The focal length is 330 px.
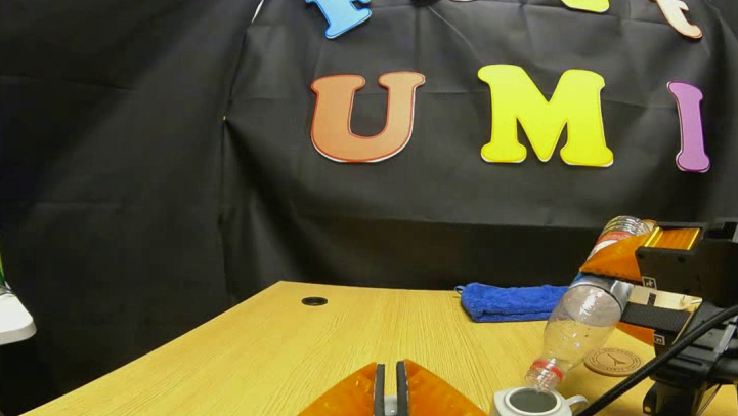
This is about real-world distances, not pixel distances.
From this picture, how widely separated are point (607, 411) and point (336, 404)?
29.5 cm

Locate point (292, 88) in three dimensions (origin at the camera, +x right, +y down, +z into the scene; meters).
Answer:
(-0.223, -0.389, 0.866)

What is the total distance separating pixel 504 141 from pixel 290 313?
628 mm

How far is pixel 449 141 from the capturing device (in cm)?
75.1

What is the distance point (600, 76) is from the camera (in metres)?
0.65

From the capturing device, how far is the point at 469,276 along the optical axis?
2.360 feet

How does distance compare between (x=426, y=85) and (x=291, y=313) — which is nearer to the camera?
(x=291, y=313)

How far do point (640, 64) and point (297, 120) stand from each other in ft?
3.39

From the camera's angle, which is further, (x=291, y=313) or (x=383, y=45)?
(x=383, y=45)

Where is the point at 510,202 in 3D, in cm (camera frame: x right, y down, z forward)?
(32.2, -1.8, 69.8)

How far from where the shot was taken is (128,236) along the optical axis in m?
0.61

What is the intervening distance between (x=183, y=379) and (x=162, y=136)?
66.7 cm

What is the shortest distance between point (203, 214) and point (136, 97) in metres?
0.40

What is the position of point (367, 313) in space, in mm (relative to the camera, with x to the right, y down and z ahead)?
(-4, 212, 555)

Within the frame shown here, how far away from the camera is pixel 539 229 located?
0.67 metres

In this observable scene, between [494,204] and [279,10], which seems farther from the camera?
[279,10]

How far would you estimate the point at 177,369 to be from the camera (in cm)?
28.8

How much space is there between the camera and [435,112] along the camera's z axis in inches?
30.31

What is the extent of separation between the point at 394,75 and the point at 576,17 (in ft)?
2.03

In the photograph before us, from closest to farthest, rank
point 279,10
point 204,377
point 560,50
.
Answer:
point 204,377 < point 560,50 < point 279,10

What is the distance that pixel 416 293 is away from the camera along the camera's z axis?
0.68m

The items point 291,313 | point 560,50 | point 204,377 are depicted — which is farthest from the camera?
point 560,50

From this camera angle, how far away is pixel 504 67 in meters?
0.72
